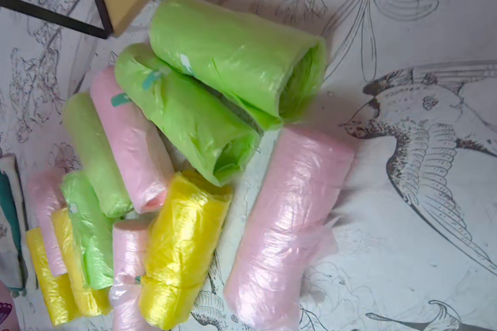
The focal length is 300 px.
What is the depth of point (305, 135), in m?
0.185
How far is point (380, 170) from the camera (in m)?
0.203
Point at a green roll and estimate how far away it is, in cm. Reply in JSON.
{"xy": [254, 58], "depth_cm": 19.0}
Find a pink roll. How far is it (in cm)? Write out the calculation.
Position in the image: (286, 235)
Opposite edges: (255, 328), (327, 135)
Apparent span = sqrt((327 - 255)^2 + (328 - 135)^2) = 206 px
Physical span ≈ 14.1 cm
Distance = focal length * physical span / apparent span = 300 * 14.1 / 206 = 20.5 cm
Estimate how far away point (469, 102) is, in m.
0.171
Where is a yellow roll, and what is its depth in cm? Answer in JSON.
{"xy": [190, 219], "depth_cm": 25.3}
